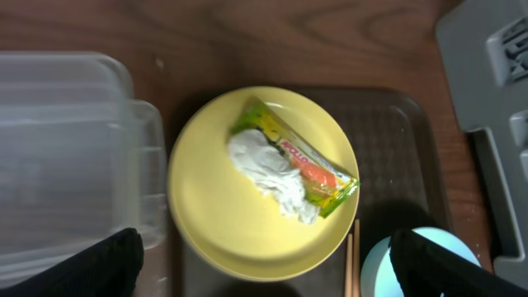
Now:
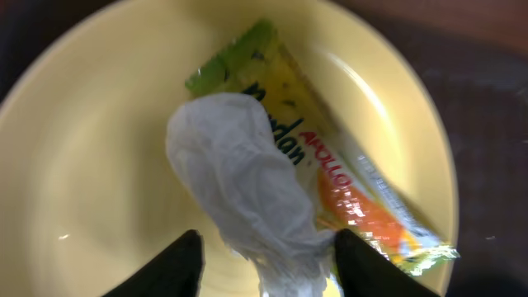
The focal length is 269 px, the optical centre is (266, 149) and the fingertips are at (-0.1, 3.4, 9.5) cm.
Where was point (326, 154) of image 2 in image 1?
[294, 150]
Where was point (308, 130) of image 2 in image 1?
[284, 141]
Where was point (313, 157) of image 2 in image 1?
[289, 152]
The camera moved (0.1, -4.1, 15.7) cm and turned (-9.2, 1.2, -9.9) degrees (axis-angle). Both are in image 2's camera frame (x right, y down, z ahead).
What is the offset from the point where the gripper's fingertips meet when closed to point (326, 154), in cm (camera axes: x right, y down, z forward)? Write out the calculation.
Same point in image 1: (294, 150)
Lens distortion: small
With the camera's turn undone = (294, 150) rotated by (9.2, -1.2, 9.9) degrees = (292, 111)
Shift in y = 111 - 154 = -43 px
Pixels from centre = 111 - 149 = -38 px
Depth = (focal length × move down - pixels from centre × move ahead) / shift = (269 × (-4.1) - (-38) × 15.7) / (-43) = (-1102.9 - (-596.6)) / (-43) = -506.3 / (-43) = 11.8 cm
Right of the camera = (x - centre x) × depth / focal length = (326 - 266) × 11.8 / 269 = 2.6 cm
Down from the camera = (y - centre y) × depth / focal length = (154 - 149) × 11.8 / 269 = 0.2 cm
Offset = (right, down, depth) - fingertips = (2.6, 0.2, 11.8) - (-0.1, 3.4, 9.5) = (2.7, -3.2, 2.3) cm
If I closed now, would that point be between the fingertips? no
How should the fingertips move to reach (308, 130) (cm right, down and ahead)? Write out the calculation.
Same point in image 1: (284, 141)
Lens distortion: small
With the camera's turn undone = (284, 141) rotated by (9.2, -1.2, 9.9) degrees = (284, 100)
Shift in y = 100 - 130 = -30 px
Pixels from centre = 100 - 149 = -49 px
Depth = (focal length × move down - pixels from centre × move ahead) / shift = (269 × (-4.1) - (-49) × 15.7) / (-30) = (-1102.9 - (-769.3)) / (-30) = -333.6 / (-30) = 11.1 cm
Right of the camera = (x - centre x) × depth / focal length = (308 - 266) × 11.1 / 269 = 1.7 cm
Down from the camera = (y - centre y) × depth / focal length = (130 - 149) × 11.1 / 269 = -0.8 cm
Offset = (right, down, depth) - fingertips = (1.7, -0.8, 11.1) - (-0.1, 3.4, 9.5) = (1.8, -4.2, 1.6) cm
If I closed now, would that point be between the fingertips? no
